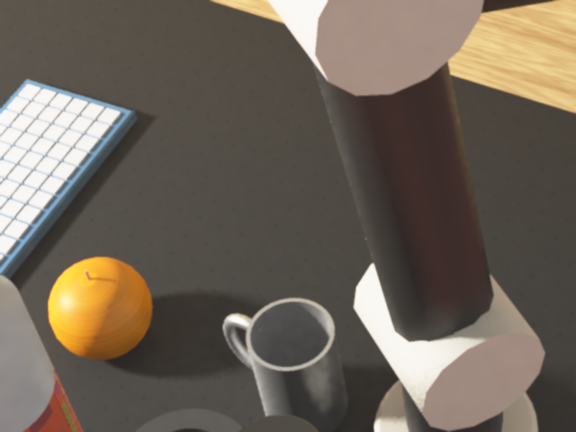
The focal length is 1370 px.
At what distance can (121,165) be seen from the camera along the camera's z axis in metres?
1.28

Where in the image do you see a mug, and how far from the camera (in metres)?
[292,346], 1.067 metres

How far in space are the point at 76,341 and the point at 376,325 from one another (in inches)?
11.35

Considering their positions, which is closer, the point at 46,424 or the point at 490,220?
the point at 46,424

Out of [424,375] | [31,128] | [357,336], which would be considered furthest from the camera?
[31,128]

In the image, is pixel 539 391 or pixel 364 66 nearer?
pixel 364 66

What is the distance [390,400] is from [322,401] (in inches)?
2.00

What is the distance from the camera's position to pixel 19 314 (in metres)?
0.87

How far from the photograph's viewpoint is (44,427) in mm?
922

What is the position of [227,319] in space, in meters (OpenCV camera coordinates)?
(-0.046, 0.079, 1.048)

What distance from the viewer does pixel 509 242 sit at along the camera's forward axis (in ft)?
3.79

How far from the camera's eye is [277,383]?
100.1 centimetres

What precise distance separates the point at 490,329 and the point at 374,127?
0.20 meters

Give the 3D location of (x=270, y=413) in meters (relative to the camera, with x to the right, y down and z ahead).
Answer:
(-0.013, 0.151, 1.047)

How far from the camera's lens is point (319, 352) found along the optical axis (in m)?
1.07

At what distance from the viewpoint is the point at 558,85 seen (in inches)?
48.43

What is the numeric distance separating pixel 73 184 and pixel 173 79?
0.542 feet

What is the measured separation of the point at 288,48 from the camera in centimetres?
135.5
